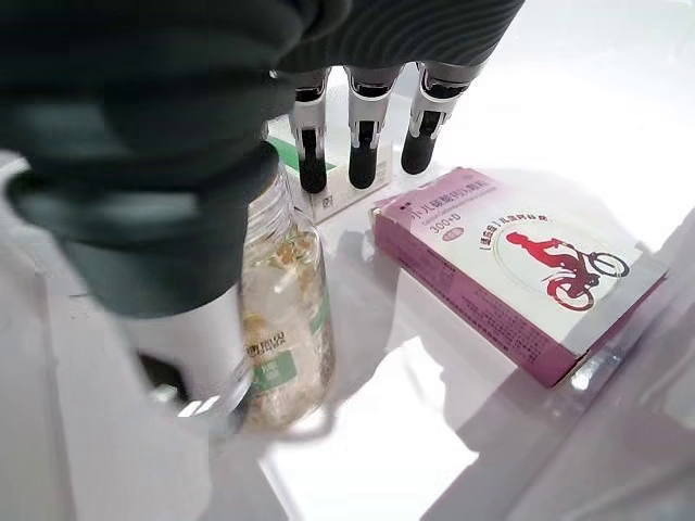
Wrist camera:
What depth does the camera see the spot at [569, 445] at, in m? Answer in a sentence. The depth is 0.138 m.
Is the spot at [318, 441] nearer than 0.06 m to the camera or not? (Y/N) N
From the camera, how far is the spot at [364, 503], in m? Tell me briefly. 0.131 m, roughly.
